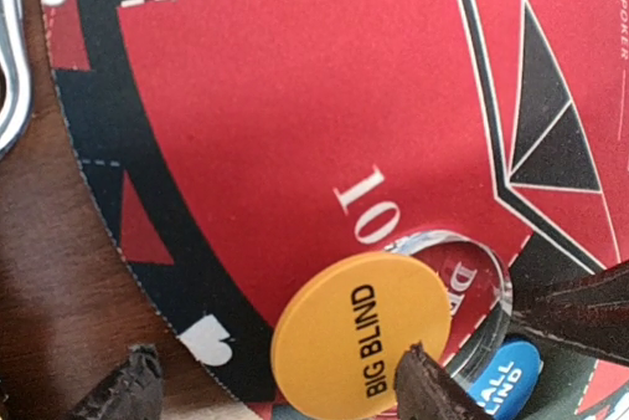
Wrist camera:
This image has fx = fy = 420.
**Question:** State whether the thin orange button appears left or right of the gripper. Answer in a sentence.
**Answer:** With respect to the fingers, the thin orange button is located on the right.

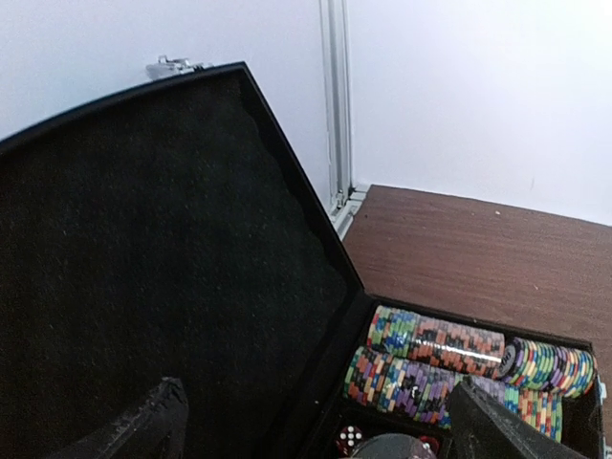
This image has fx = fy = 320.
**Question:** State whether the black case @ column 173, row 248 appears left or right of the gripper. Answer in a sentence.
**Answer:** With respect to the fingers, the black case is located on the left.

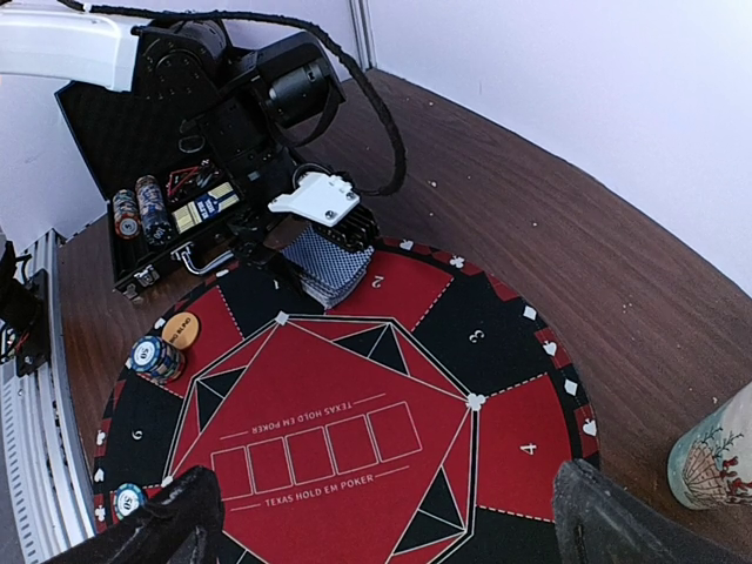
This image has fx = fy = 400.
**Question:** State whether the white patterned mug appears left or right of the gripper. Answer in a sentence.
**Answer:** With respect to the fingers, the white patterned mug is located on the right.

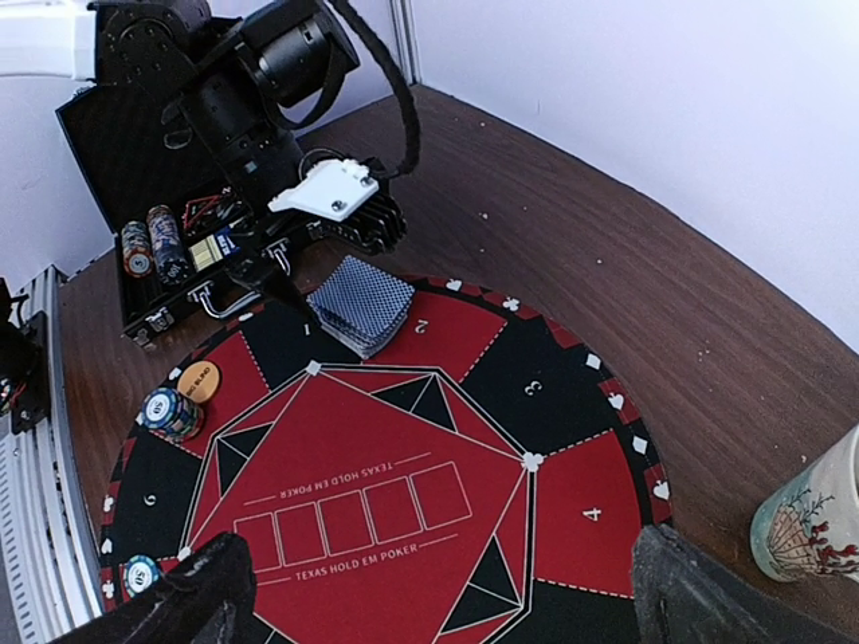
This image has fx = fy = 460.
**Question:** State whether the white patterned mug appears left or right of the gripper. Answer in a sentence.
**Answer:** With respect to the fingers, the white patterned mug is located on the right.

